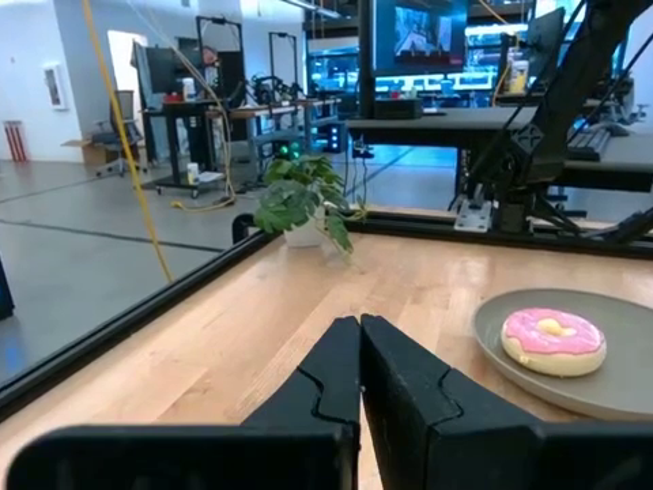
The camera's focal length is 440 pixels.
Prompt: Range to the point at (169, 238)?
Response: 10.8 feet

Prompt: Compute the depth of the point at (236, 79) in camera coordinates.
Response: 13.6 feet

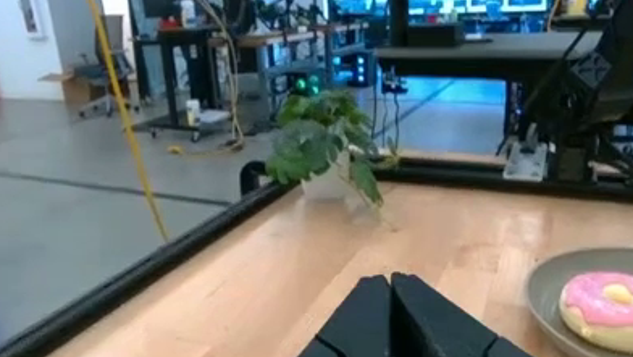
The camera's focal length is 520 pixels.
Prompt: Range to the point at (20, 341)?
Response: 1.4 feet

Prompt: Compute the depth of the point at (551, 314) in camera coordinates.
Response: 1.3 feet

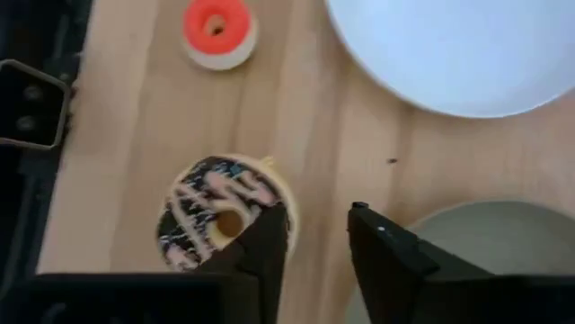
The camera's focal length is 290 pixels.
Prompt: Range to the point at (79, 28)?
Response: 0.6 feet

Prompt: Compute the depth of the point at (27, 219) in camera coordinates.
Response: 0.6 feet

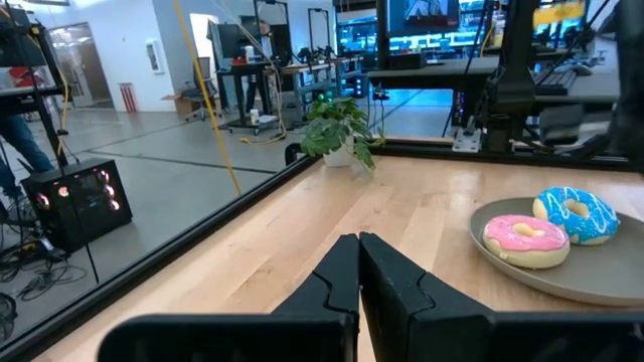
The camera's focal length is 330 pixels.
Prompt: Range to the point at (99, 246)?
Response: 7.0 feet

Prompt: Compute the depth of the point at (138, 129) in camera coordinates.
Response: 17.0 feet

